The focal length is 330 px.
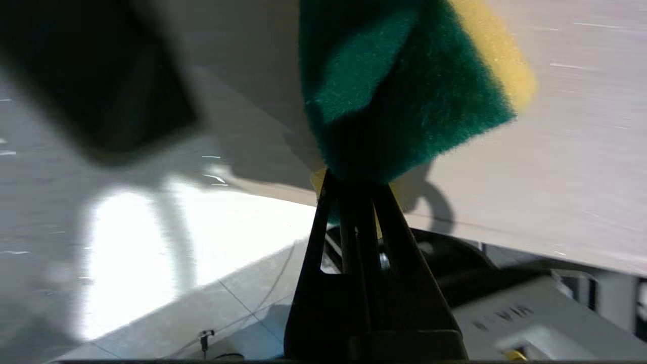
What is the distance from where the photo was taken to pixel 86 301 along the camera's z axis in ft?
0.66

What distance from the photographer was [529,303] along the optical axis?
0.33 m

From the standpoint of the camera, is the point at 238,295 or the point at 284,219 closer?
the point at 284,219

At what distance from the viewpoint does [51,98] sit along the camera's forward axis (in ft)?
0.46

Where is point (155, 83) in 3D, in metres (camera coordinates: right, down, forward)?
(-0.078, -0.048, 0.151)

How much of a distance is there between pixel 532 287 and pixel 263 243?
299mm

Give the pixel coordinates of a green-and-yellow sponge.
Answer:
(399, 86)

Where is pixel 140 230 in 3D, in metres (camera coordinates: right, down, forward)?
(-0.104, 0.025, 0.185)

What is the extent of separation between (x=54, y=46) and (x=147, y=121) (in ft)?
0.14

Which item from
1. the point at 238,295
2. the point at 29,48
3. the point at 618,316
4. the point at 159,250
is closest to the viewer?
the point at 29,48

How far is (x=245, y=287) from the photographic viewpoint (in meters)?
1.41

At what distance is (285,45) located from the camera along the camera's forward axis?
0.524 feet

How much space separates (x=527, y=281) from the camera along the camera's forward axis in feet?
1.17

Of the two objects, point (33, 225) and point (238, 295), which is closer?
point (33, 225)

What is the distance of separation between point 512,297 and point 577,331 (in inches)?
2.49

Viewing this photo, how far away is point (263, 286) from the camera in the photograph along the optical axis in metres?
1.43

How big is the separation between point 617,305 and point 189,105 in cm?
48.3

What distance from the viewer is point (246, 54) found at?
0.16m
